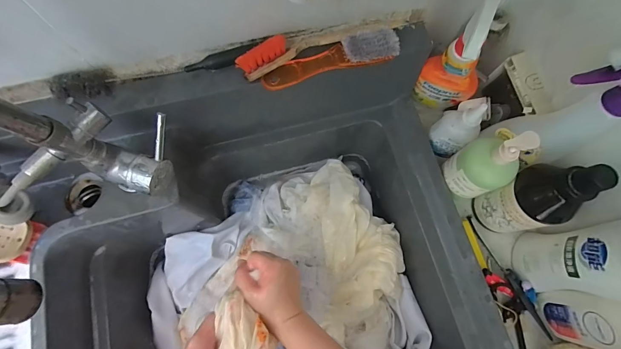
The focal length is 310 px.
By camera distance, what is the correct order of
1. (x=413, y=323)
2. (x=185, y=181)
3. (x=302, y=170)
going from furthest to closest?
1. (x=302, y=170)
2. (x=413, y=323)
3. (x=185, y=181)

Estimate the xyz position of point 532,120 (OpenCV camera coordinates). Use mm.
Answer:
(320, -78, 443)

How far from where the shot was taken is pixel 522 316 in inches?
19.41

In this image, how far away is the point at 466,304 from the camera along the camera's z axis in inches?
18.23

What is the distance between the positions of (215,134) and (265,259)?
21.5 centimetres

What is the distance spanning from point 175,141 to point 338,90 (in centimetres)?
26.6

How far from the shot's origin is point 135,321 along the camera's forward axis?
58.6cm

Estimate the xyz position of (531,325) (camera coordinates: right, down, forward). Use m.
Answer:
(0.350, 0.239, 0.487)

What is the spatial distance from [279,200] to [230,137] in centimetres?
16.6

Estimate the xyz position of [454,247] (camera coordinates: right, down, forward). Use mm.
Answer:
(226, 114, 484)

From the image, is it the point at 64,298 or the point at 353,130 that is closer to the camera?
the point at 64,298

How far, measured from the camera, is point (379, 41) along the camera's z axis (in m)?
0.408

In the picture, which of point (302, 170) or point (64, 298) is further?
point (302, 170)

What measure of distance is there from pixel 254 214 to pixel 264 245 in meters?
0.066

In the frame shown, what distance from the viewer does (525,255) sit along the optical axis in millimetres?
487

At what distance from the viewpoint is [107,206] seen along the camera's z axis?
1.367 feet

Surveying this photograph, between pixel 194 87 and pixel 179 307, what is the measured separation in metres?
0.382

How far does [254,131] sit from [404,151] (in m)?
0.261

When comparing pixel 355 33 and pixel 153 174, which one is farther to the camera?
pixel 355 33

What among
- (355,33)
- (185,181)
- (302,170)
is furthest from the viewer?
(302,170)

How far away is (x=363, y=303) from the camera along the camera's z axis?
530 mm

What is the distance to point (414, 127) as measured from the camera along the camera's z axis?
0.537 m

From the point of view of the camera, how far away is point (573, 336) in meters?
0.428
